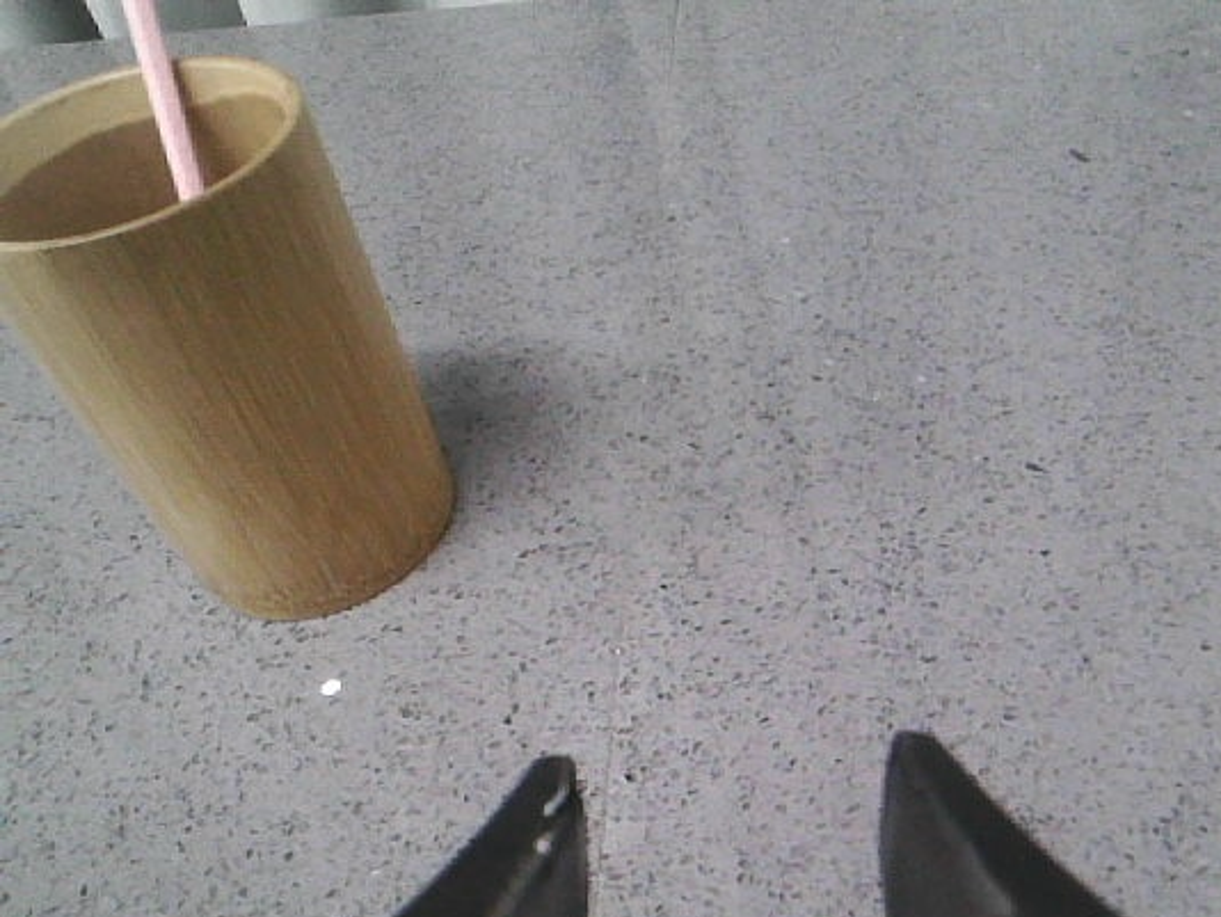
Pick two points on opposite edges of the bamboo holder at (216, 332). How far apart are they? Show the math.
Physical span ≈ 14.5 cm
Edge pixels: (99, 77), (315, 613)
Apparent span = √((315 − 99)² + (613 − 77)²) = 578 px
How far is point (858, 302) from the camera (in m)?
0.40
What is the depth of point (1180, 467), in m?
0.33
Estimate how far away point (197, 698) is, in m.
0.31
